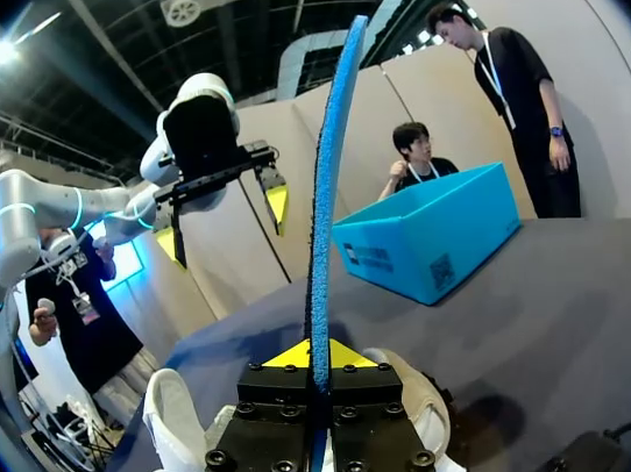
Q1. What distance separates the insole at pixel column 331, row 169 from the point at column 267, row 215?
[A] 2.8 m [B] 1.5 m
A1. [B]

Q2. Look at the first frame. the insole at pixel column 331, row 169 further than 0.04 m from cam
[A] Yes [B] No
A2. [A]

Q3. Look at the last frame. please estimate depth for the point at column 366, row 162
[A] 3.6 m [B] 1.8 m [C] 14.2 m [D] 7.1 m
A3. [B]

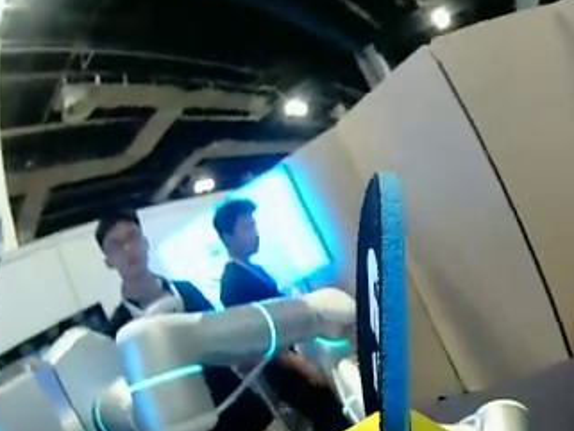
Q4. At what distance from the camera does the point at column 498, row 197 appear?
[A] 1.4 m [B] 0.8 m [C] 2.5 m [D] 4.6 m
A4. [A]

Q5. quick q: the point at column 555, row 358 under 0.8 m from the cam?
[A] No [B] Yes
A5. [A]

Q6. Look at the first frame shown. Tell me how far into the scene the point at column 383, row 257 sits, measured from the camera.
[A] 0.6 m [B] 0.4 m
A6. [B]

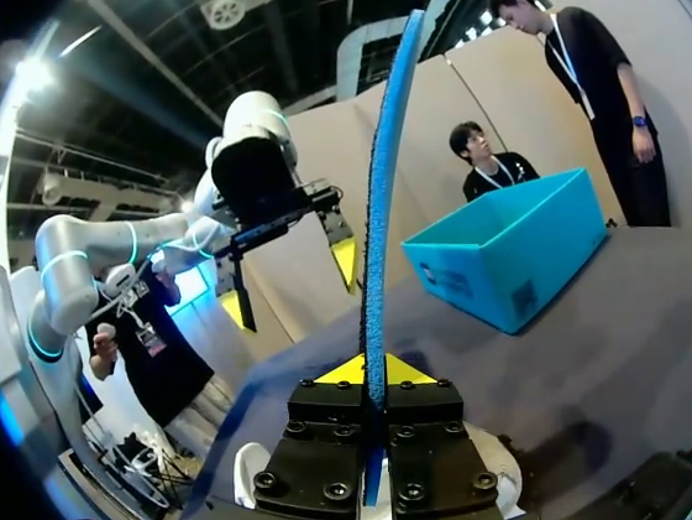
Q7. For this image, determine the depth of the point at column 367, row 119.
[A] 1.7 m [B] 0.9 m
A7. [A]

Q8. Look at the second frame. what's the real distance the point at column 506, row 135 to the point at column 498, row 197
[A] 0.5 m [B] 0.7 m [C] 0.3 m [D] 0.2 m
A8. [C]

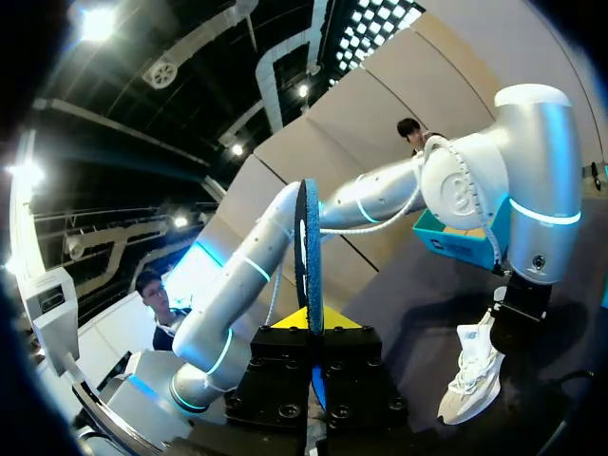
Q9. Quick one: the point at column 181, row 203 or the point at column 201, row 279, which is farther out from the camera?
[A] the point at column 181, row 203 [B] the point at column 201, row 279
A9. [A]

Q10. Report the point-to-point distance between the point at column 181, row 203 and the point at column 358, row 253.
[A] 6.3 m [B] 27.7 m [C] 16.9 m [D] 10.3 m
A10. [A]

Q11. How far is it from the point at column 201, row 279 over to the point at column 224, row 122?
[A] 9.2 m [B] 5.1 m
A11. [B]

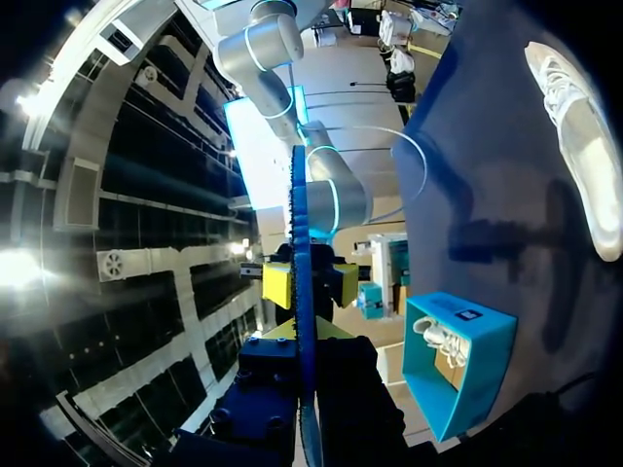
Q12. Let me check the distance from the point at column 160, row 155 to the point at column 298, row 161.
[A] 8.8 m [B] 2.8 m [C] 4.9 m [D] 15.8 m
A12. [C]

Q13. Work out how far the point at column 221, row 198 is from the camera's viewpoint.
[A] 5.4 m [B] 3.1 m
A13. [A]

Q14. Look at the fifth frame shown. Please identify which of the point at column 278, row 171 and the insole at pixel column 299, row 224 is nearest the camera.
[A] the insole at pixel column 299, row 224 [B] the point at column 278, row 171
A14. [A]

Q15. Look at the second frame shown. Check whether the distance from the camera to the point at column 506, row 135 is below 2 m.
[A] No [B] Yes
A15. [B]

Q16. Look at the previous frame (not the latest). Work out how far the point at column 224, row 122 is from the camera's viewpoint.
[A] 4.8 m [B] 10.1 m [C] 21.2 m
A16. [A]

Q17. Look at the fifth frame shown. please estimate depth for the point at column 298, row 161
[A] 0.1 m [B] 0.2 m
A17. [A]

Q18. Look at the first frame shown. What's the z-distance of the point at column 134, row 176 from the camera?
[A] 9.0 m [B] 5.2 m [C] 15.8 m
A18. [B]

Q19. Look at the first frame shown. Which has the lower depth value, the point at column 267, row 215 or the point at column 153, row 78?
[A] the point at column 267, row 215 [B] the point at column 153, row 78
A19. [A]

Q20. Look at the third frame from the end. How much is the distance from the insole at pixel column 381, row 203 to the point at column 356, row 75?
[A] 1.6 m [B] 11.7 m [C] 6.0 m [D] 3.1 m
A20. [C]

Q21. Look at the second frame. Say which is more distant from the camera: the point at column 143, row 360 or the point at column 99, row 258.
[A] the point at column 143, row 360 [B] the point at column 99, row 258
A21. [B]

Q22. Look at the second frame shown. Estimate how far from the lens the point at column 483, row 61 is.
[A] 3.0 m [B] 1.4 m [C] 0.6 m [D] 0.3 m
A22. [B]

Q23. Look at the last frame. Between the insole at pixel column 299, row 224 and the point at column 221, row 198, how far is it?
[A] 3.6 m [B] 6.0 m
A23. [B]

